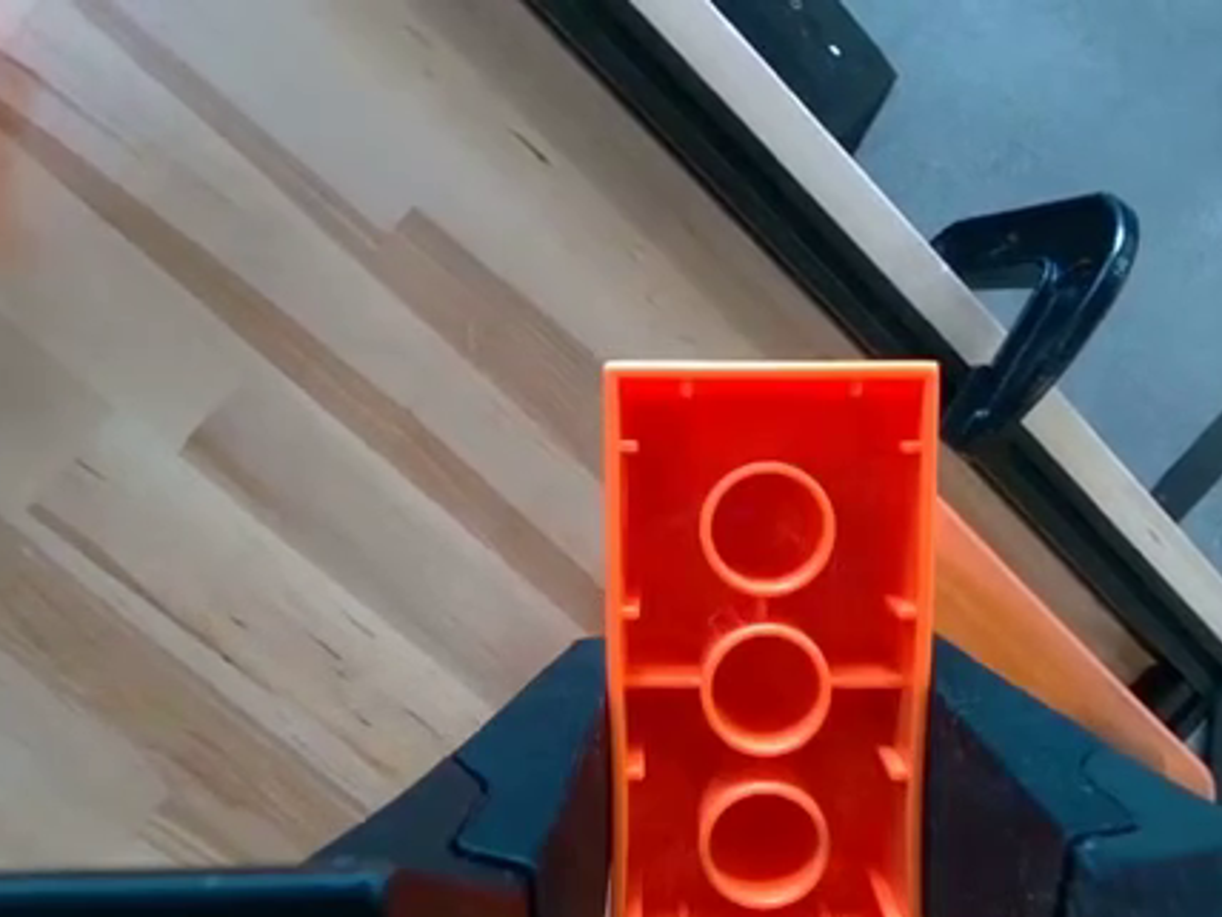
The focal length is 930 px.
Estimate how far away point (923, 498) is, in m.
0.086
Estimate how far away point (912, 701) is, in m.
0.089
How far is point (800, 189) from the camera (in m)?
0.308
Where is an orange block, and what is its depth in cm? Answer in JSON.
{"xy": [769, 455], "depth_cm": 9.0}
